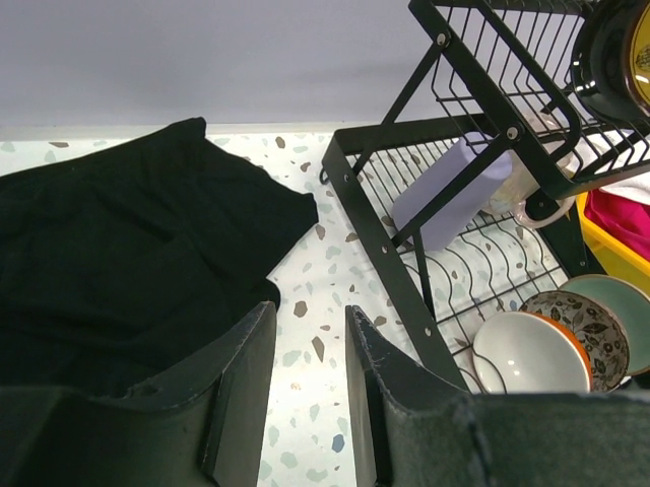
distance from camera to the black cloth at 122,264 (centimetres): 36.4
the yellow tray at 612,247 depth value (centimetres): 55.0
the patterned bowl at 584,317 depth value (centimetres): 44.8
distance camera to the dish rack at 383,247 (centimetres): 42.7
point 130,232 z distance from camera (centimetres): 38.7
more distant: point 419,106 or point 82,108: point 419,106
true distance point 130,232 to the patterned bowl at 584,317 (centimetres): 49.9
